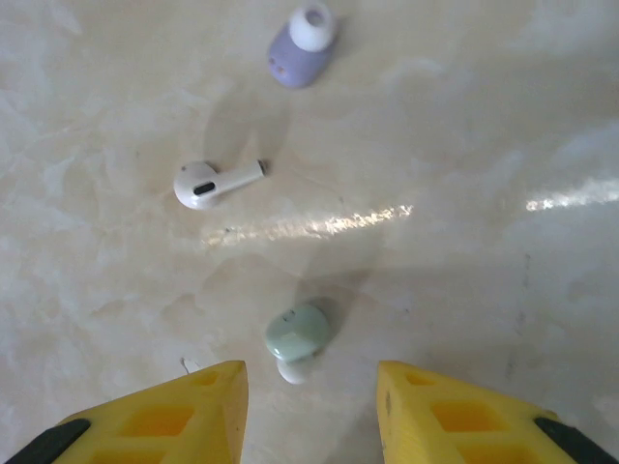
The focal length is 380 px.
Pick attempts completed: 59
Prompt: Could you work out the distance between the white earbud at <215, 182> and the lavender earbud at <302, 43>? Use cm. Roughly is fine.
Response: 5

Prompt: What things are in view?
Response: Three earbuds, yellow gripper jaws, a marbled surface

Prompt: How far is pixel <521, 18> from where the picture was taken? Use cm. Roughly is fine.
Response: 10

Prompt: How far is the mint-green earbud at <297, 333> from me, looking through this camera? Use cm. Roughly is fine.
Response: 12

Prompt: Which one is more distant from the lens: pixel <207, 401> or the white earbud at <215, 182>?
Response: white earbud at <215, 182>

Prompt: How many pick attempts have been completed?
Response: 59 pick attempts

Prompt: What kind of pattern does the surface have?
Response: Marble-like veining

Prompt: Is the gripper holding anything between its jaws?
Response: No, nothing

